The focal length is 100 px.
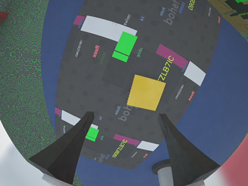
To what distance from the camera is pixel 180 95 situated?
179 millimetres

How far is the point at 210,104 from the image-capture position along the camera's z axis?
0.188 m

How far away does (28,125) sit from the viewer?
1.199 m

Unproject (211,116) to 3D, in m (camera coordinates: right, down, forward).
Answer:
(0.249, 0.068, 0.201)

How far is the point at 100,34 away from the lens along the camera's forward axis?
0.480 feet

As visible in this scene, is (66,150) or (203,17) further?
(203,17)

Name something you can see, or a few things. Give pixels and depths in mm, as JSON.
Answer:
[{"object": "tile", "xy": [145, 92], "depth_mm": 176}]

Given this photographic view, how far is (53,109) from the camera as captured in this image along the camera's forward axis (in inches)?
8.18

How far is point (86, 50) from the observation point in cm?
15.7

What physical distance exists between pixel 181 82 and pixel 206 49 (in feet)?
0.310

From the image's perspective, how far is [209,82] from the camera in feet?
0.552

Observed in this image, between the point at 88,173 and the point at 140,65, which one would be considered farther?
the point at 88,173

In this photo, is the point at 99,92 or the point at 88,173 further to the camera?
the point at 88,173

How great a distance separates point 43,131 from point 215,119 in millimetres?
1971

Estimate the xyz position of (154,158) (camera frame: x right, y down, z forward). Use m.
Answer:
(0.096, 0.207, 0.259)

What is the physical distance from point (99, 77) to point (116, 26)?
9.5 centimetres

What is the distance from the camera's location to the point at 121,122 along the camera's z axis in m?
0.206

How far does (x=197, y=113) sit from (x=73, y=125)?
314 millimetres
